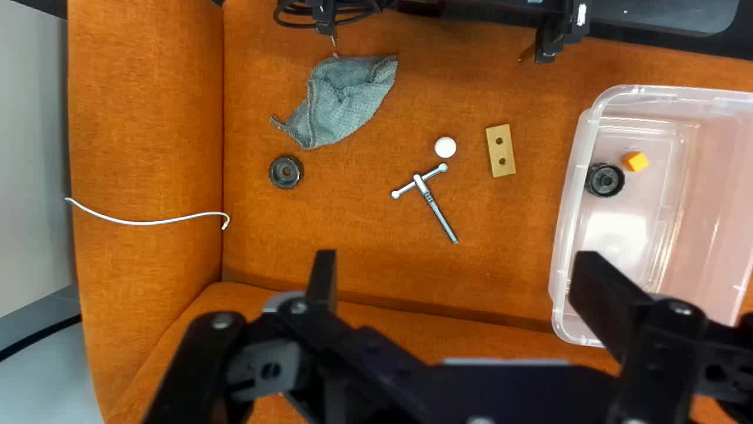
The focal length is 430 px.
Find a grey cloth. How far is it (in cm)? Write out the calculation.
Location: (351, 81)
Edges: (299, 143), (373, 56)
Size in pixels = sqrt((373 - 299)**2 + (143 - 56)**2) = 114 px
Physical size ~ 20.1 cm
Distance from the camera = focal length * physical size / size in pixels = 430 * 20.1 / 114 = 75.8 cm
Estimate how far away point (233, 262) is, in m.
0.85
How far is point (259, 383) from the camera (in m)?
0.11
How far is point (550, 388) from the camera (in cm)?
8.9
